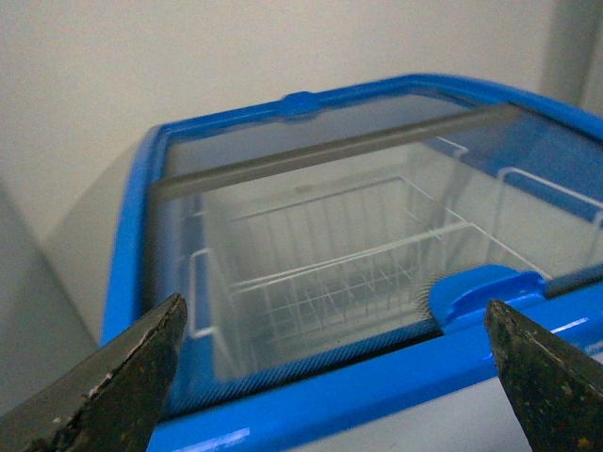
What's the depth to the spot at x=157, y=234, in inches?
14.7 in
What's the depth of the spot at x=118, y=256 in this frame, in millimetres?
324 mm
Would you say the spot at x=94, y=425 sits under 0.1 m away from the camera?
Yep
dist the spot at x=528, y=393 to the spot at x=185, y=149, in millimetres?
577 mm
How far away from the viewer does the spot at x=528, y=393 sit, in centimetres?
8.4 cm
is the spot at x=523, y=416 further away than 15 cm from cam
Nope
